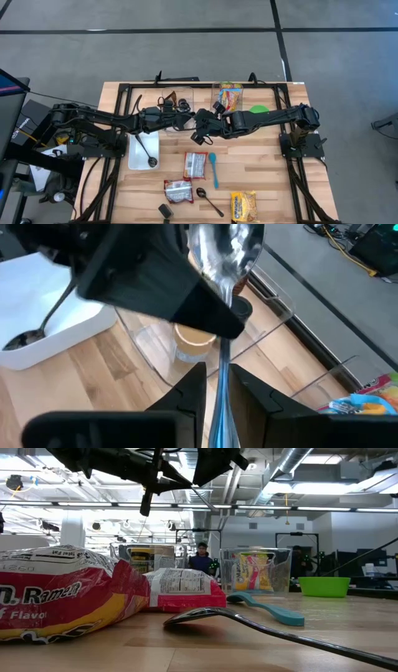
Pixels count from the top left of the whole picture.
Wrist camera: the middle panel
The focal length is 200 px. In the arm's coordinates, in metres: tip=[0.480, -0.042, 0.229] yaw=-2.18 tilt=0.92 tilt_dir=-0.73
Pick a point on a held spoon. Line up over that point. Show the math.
Held spoon: pixel (224, 249)
Going straight down, the gripper lands at: (181, 428)
Error right in the image ≈ -0.002 m
Error up in the image ≈ 0.061 m
Image right, in the arm's axes = (cos(yaw), sin(yaw)) = (cos(-2.18), sin(-2.18)) = (-0.572, -0.820)
Image up, in the arm's axes = (-sin(yaw), cos(yaw)) = (0.820, -0.572)
Move = error right × image right + error up × image up = -0.002 × (-0.572, -0.820) + 0.061 × (0.820, -0.572) = (0.051, -0.033) m
Goal = tip + move = (0.480, -0.042) + (0.051, -0.033) = (0.531, -0.075) m
Distance to move = √(0.051² + (-0.033)²) = 0.061 m
Lined up already (within 0.02 m)? 0.061 ≥ 0.02, so no
